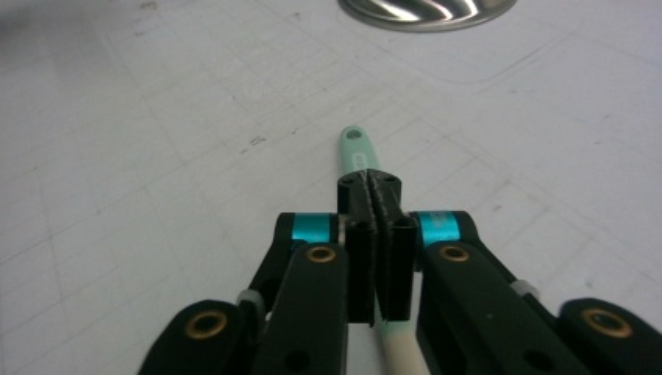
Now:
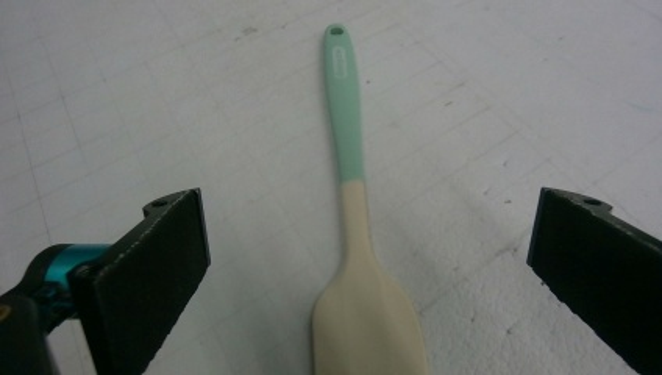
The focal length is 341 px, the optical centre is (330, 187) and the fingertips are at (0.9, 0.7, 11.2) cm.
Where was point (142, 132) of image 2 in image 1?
[138, 274]
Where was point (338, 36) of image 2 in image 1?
[356, 140]
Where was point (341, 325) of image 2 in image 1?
out of view
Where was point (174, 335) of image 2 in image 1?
out of view
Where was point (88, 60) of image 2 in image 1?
[83, 189]
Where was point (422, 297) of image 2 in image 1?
out of view
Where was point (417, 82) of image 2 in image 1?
[454, 184]
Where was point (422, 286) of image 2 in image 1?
out of view
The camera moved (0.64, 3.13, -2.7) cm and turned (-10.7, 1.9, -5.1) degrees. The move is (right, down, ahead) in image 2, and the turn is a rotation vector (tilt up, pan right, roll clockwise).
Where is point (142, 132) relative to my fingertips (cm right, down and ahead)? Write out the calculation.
Same point in image 1: (138, 274)
Lens distortion: small
Corrected for the turn = (138, 274) rotated by (10.7, -1.9, 5.1) degrees = (124, 192)
Disparity in y = 192 - 132 = 60 px
Pixels from centre = 192 - 187 = 5 px
Depth = (focal length * move down - pixels from centre * move ahead) / disparity = (341 * 3.13 - 5 * (-2.7)) / 60 = (1067.33 - (-13.5)) / 60 = 1080.83 / 60 = 18.0 cm
Right of the camera = (x - centre x) * depth / focal length = (142 - 330) * 18.0 / 341 = -9.9 cm
Down from the camera = (y - centre y) * depth / focal length = (132 - 187) * 18.0 / 341 = -2.9 cm
From the fingertips = (right, down, depth) - fingertips = (-9.9, -2.9, 18.0) - (0.9, 0.7, 11.2) = (-10.8, -3.6, 6.8) cm
If I closed now, would that point be between the fingertips? no
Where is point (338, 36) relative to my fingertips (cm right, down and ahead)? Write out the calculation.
Same point in image 1: (356, 140)
Lens distortion: small
Corrected for the turn = (356, 140) rotated by (10.7, -1.9, 5.1) degrees = (353, 75)
Disparity in y = 75 - 36 = 39 px
Pixels from centre = 75 - 187 = -112 px
Depth = (focal length * move down - pixels from centre * move ahead) / disparity = (341 * 3.13 - (-112) * (-2.7)) / 39 = (1067.33 - 302.4) / 39 = 764.93 / 39 = 19.6 cm
Right of the camera = (x - centre x) * depth / focal length = (338 - 330) * 19.6 / 341 = 0.5 cm
Down from the camera = (y - centre y) * depth / focal length = (36 - 187) * 19.6 / 341 = -8.7 cm
From the fingertips = (right, down, depth) - fingertips = (0.5, -8.7, 19.6) - (0.9, 0.7, 11.2) = (-0.4, -9.4, 8.4) cm
If I closed now, would that point be between the fingertips? no
